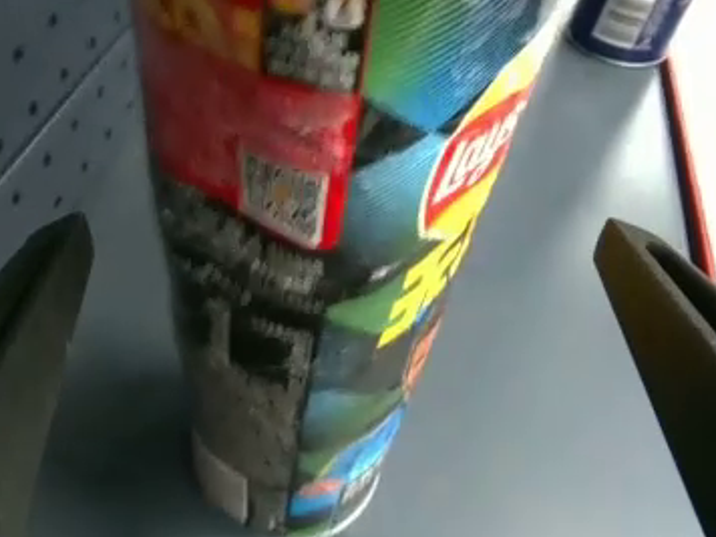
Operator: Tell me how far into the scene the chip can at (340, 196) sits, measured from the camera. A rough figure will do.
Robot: Approx. 10 cm.
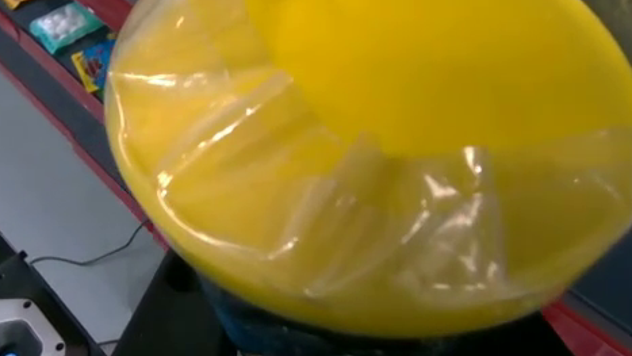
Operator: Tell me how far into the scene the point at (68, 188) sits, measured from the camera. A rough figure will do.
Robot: Approx. 136 cm.
